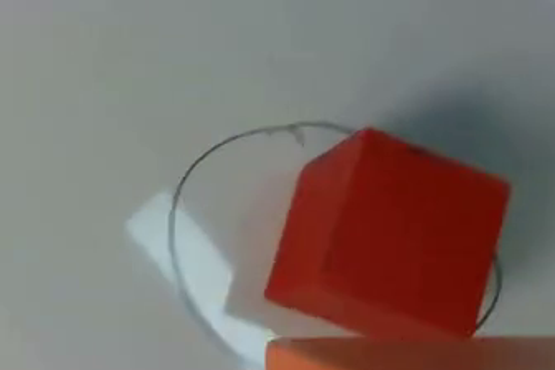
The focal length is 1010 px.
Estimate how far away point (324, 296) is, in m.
0.300
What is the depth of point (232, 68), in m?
0.358
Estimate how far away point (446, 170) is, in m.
0.301
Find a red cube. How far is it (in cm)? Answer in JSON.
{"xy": [388, 238], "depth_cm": 29.4}
